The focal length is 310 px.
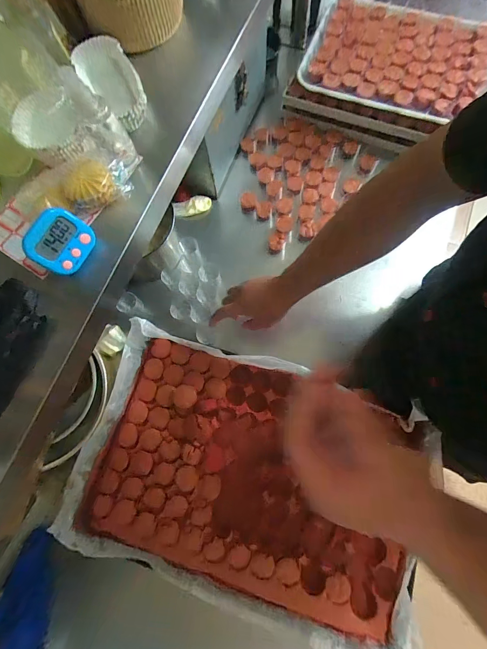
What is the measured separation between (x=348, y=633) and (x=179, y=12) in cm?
102.8

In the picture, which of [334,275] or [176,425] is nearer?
[334,275]

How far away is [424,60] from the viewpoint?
2.163 feet

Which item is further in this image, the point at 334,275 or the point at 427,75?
the point at 427,75

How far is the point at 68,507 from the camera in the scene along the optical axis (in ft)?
1.91

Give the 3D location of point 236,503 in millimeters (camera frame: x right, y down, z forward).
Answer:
(-11, 327, 589)

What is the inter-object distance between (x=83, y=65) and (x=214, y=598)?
86.1 cm

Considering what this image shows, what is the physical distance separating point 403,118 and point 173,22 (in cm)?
51.5

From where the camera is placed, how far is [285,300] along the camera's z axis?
0.53 m

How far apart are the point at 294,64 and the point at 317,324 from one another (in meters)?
0.78

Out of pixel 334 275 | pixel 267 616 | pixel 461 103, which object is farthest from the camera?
pixel 461 103

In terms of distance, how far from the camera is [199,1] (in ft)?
1.88

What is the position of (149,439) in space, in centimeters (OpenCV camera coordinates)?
(-18.2, 22.2, 61.6)

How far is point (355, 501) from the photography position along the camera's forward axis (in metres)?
0.21

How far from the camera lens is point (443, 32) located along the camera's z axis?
0.67 metres

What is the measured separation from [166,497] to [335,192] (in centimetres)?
73.3

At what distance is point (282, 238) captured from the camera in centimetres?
69.8

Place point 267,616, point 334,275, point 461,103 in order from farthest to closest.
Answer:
point 461,103, point 267,616, point 334,275

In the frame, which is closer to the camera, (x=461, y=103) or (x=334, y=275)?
(x=334, y=275)

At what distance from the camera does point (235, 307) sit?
561mm

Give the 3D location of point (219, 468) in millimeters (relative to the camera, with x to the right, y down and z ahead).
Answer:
(-45, 271, 605)

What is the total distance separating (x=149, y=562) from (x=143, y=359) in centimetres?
35.4

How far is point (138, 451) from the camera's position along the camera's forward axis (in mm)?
611
